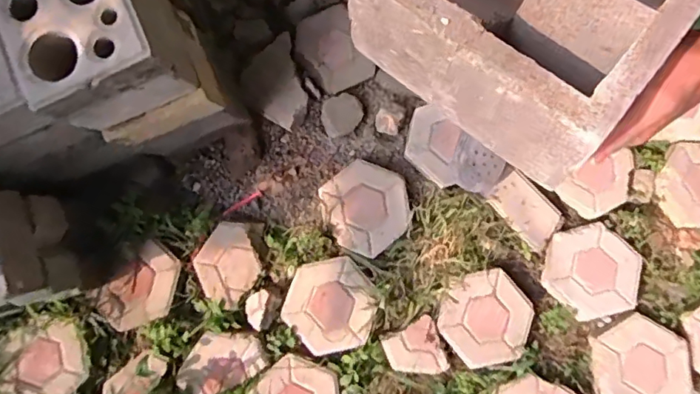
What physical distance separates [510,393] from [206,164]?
861 millimetres

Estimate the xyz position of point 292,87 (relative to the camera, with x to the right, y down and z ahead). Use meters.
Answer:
(-0.133, -0.265, 1.216)

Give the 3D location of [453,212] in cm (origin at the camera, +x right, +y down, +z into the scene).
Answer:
(24.3, 3.1, 118.9)

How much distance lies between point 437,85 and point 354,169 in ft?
2.706

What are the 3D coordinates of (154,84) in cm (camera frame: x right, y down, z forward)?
(-31.5, -18.6, 84.3)

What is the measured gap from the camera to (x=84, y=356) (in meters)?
1.183

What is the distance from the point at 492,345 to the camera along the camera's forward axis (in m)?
1.156

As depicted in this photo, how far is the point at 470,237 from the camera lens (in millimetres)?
1188

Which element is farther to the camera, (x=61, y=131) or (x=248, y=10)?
(x=248, y=10)

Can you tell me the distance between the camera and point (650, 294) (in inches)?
45.46

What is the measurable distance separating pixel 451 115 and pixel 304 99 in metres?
0.871

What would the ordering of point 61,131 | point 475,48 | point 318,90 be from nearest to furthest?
point 475,48 < point 61,131 < point 318,90

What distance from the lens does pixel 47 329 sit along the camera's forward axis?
1.164 metres

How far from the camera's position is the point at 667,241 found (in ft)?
3.871

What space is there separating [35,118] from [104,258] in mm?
454

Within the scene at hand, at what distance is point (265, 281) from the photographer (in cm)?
120.9

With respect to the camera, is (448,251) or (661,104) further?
(448,251)

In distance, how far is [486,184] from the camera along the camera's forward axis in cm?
114.2

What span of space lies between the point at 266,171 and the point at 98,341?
1.691ft

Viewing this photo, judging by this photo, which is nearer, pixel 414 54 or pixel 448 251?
pixel 414 54

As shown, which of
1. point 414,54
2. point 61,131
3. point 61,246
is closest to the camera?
point 414,54

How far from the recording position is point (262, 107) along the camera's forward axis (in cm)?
120.4

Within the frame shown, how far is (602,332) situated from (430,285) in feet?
1.292
